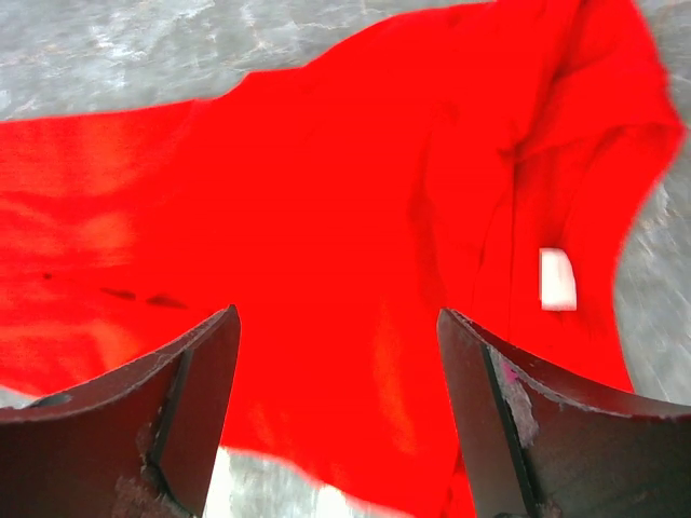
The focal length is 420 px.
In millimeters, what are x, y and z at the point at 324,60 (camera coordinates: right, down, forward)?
(-10, -108, 228)

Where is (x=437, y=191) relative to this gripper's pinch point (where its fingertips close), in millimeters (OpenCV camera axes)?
(50, -56, 66)

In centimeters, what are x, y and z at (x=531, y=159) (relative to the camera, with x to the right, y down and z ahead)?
(9.0, -4.8, 20.1)

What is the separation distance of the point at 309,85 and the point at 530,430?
0.683 feet

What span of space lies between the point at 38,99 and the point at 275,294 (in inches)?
9.58

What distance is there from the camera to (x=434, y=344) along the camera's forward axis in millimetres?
227

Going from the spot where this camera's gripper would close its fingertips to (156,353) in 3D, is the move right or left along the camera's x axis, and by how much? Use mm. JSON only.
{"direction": "left", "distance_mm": 44}

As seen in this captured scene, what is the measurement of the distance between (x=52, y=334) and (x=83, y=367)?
0.04 metres

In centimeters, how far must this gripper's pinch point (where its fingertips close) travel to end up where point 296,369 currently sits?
12.5

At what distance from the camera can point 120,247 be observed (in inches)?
11.71

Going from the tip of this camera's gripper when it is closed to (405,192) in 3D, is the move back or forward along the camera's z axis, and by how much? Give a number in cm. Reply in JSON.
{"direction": "forward", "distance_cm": 7.2}

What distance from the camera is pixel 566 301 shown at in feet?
0.66

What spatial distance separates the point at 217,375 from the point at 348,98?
16.3 cm

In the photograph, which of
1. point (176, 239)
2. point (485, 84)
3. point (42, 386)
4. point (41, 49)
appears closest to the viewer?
point (485, 84)

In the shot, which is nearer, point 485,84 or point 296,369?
point 485,84

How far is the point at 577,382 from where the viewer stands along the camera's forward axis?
83 millimetres

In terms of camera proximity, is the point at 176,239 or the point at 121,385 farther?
the point at 176,239

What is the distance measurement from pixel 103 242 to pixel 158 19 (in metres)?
0.15

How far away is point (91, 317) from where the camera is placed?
31.8cm

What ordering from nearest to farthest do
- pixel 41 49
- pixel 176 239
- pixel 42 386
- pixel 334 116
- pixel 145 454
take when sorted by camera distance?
pixel 145 454, pixel 334 116, pixel 176 239, pixel 41 49, pixel 42 386

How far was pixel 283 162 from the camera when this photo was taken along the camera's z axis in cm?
24.3

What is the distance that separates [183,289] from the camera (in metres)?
0.28

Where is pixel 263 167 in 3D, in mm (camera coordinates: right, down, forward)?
(-47, -54, 248)

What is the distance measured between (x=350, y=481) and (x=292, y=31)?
271mm

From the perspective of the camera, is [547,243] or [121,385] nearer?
[121,385]

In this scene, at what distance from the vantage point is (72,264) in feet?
1.04

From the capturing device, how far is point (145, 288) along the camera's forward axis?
11.68 inches
